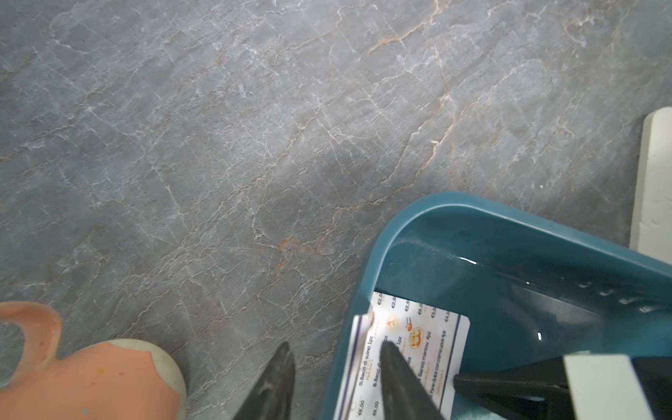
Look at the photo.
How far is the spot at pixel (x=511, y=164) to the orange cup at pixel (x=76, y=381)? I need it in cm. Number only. 32.0
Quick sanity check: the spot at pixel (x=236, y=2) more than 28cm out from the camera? no
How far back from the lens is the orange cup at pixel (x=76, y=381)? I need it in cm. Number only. 12.1
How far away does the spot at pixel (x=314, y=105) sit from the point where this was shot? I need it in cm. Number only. 20.5
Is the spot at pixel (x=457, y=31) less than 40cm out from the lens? yes
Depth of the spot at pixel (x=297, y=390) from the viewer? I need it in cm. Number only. 18.9
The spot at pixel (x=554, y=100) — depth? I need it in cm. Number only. 23.4
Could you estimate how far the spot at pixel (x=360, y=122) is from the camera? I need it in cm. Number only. 20.9
